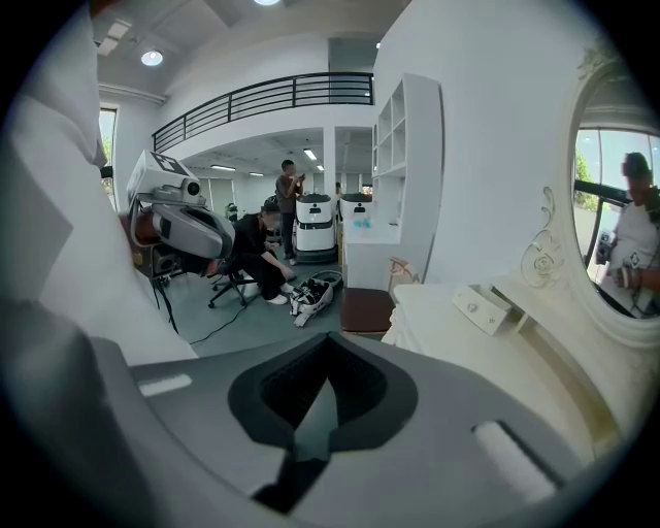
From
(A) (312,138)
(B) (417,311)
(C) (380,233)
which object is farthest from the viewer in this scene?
(A) (312,138)

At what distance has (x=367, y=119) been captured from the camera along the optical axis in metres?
2.23

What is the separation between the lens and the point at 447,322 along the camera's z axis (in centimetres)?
36.0

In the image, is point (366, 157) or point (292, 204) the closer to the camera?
point (292, 204)

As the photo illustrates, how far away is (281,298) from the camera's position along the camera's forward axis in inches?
65.44

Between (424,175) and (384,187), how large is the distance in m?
0.72

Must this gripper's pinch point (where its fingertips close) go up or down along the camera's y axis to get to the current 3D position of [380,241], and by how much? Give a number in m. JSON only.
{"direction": "up", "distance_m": 0.183}

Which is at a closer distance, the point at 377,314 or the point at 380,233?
the point at 377,314

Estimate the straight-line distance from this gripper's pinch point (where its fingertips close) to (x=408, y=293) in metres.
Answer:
0.49

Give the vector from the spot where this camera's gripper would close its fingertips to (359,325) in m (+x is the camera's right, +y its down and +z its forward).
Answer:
(0.179, 0.311, 0.722)

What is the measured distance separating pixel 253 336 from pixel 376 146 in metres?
2.27

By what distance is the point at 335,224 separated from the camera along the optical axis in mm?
2574

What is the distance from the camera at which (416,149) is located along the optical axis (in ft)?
2.50

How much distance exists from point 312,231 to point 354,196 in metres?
0.82

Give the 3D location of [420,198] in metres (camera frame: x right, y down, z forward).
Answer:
(0.590, -0.401, 0.883)

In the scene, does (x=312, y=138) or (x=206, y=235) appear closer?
(x=206, y=235)

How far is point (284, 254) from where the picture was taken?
2659mm

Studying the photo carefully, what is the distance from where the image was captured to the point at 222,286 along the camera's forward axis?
1880 millimetres

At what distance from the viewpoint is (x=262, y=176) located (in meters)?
4.37

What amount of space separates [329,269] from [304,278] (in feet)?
1.36

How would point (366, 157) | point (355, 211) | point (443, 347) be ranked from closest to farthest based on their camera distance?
1. point (443, 347)
2. point (355, 211)
3. point (366, 157)

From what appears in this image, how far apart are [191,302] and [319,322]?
1.62 metres

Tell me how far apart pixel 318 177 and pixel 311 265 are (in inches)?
135.65

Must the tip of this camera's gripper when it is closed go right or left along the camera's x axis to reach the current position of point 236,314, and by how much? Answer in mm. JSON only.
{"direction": "left", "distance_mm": 946}

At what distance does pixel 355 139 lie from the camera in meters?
3.07

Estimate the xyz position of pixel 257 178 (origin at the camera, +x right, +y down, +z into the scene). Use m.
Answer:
(-2.283, -2.613, 4.397)

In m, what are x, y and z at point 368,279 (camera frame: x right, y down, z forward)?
(0.297, 0.144, 1.131)
